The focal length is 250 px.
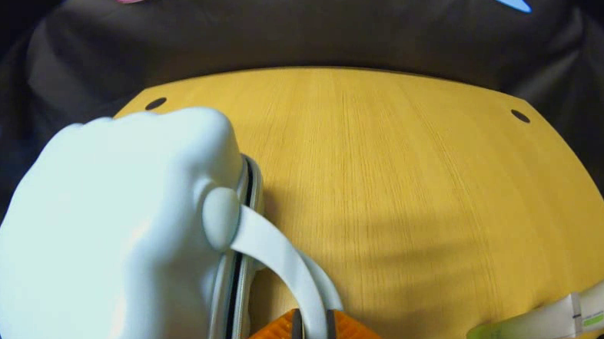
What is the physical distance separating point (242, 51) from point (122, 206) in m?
0.507

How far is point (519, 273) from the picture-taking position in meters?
0.152

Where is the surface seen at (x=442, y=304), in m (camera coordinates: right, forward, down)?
(0.116, 0.148, 0.121)

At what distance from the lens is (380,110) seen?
340 millimetres

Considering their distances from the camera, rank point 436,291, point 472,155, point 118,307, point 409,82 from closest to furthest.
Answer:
point 118,307
point 436,291
point 472,155
point 409,82

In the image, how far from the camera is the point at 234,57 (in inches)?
19.80

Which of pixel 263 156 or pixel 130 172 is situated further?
pixel 263 156

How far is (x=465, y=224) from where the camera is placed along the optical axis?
20.0 centimetres

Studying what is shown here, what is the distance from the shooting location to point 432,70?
18.42 inches

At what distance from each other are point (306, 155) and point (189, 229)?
0.188 metres

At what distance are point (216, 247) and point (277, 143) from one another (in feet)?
0.640

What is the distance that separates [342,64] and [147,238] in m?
0.543

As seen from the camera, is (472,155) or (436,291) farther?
(472,155)

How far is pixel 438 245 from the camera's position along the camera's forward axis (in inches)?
7.44

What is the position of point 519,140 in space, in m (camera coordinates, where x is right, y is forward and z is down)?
(0.359, 0.293, -0.078)

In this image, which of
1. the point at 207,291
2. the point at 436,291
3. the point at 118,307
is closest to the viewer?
the point at 118,307

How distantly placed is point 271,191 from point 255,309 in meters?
0.130

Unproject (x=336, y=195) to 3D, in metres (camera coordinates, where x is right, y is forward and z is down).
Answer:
(0.033, 0.237, 0.028)

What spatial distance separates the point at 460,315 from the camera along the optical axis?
0.137 m

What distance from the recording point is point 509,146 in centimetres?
28.2

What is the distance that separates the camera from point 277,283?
0.576 ft

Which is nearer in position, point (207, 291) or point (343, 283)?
point (207, 291)

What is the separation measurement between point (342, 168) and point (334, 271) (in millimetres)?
126
